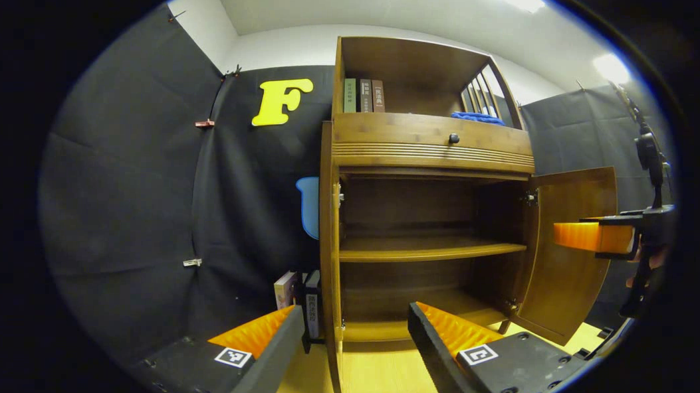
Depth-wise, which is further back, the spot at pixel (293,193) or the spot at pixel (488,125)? spot at pixel (293,193)
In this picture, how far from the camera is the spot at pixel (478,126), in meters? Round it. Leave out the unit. 0.46
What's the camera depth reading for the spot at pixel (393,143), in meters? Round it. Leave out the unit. 0.46
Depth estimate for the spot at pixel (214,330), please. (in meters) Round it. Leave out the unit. 0.73
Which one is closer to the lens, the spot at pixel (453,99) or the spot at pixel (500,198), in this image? spot at pixel (500,198)
